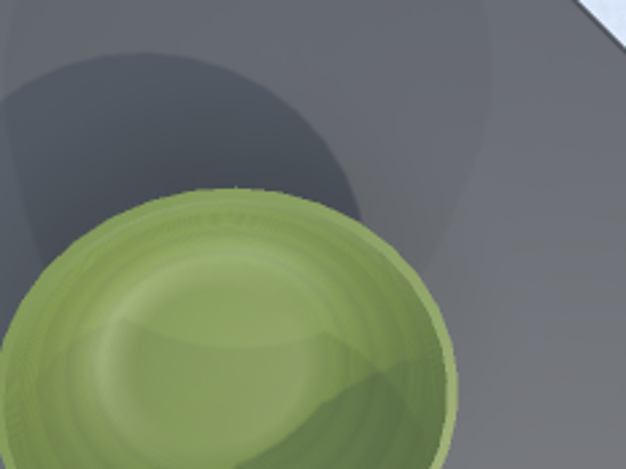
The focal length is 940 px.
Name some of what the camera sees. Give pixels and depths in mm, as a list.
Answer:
- bowl [225,397]: 299 mm

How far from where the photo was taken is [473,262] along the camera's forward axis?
0.302 metres

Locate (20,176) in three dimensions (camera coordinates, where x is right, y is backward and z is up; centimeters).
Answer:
(-8.7, -27.2, 1.7)

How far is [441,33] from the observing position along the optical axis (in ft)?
0.918

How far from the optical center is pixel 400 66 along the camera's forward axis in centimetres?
28.1

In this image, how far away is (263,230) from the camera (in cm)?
27.4

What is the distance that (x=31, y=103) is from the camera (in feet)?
0.873

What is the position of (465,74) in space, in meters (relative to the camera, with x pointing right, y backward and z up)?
(0.043, -0.284, 0.046)

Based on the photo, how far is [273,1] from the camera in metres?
0.269

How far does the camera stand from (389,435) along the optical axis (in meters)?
0.294

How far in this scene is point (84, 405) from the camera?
0.286 m
